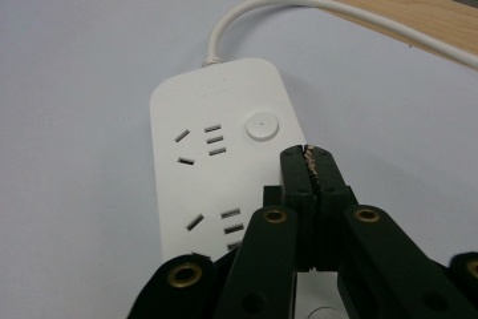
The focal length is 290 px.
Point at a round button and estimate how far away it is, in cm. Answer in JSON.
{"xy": [262, 126], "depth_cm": 12.9}
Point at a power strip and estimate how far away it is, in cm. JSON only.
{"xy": [219, 152], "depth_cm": 12.6}
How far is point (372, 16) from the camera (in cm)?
21.0
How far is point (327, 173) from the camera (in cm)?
8.3
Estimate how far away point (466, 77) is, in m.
0.18
